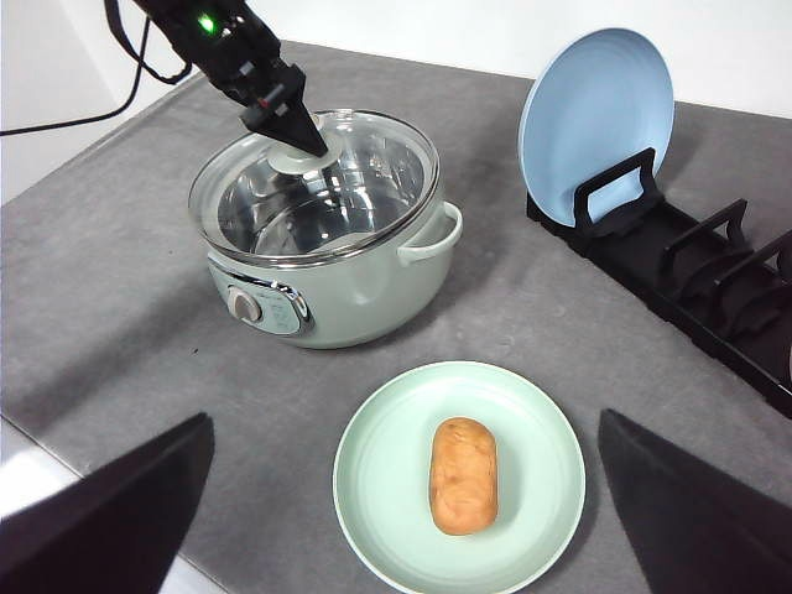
Planning a pinch grasp on the orange-brown potato: how wide is it? (Unit: m)
=> 0.048
How far is the green plate @ (380, 470) away from the orange-brown potato @ (463, 475)? (Unit: m)
=> 0.089
Measure the orange-brown potato for me, longest side. (Unit: m)
=> 0.088
How far off is the green plate @ (380, 470) from whoever took this picture? (Unit: m)
=> 0.472
What is the depth value of the black dish rack? (Unit: m)
=> 0.531
